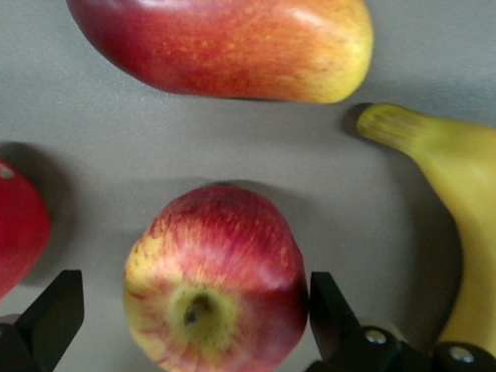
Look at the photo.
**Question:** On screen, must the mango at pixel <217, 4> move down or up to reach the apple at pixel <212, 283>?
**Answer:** Down

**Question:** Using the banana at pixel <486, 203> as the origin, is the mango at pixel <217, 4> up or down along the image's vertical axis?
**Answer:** Up

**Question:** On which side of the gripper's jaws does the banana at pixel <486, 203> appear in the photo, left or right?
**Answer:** Right

